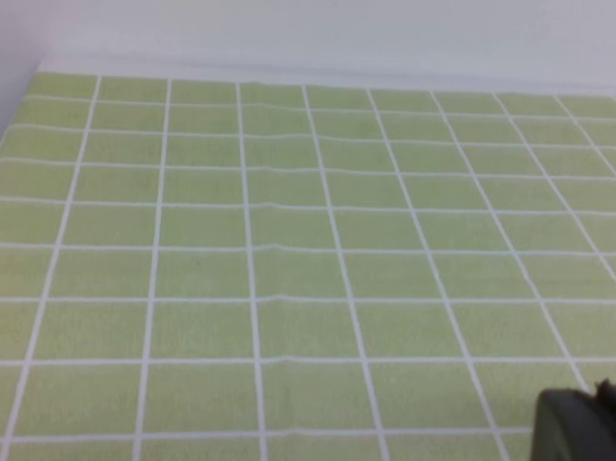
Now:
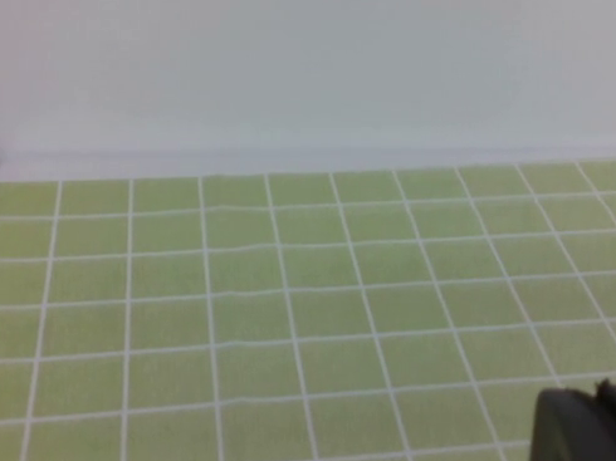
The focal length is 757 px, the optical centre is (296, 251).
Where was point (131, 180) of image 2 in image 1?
[169, 80]
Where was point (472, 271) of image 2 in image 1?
[513, 173]
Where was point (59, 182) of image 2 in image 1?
[98, 77]
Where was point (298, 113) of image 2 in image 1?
[340, 25]
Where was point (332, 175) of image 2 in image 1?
[371, 92]
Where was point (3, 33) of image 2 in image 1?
out of view
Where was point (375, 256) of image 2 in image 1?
[414, 155]
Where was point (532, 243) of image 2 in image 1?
[575, 155]
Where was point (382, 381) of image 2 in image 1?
[423, 249]
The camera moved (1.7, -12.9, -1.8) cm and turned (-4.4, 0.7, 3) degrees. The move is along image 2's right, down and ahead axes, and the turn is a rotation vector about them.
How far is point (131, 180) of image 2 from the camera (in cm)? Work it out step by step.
Match in image 1: (169, 80)
Lens distortion: small
Corrected for the turn = (169, 80) rotated by (4.4, -0.7, -3) degrees = (146, 25)
Parallax in y = 25 - 180 = -155 px
Pixels from centre = 25 - 251 = -226 px
Depth = (focal length × move down - pixels from centre × move ahead) / parallax = (757 × (-12.9) - (-226) × (-1.8)) / (-155) = (-9765.3 - 406.8) / (-155) = -10172.1 / (-155) = 65.6 cm
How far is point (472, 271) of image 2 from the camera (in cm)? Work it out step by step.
Match in image 1: (513, 173)
Lens distortion: small
Corrected for the turn = (513, 173) rotated by (4.4, -0.7, -3) degrees = (500, 103)
Parallax in y = 103 - 271 = -168 px
Pixels from centre = 103 - 251 = -148 px
Depth = (focal length × move down - pixels from centre × move ahead) / parallax = (757 × (-12.9) - (-148) × (-1.8)) / (-168) = (-9765.3 - 266.4) / (-168) = -10031.7 / (-168) = 59.7 cm
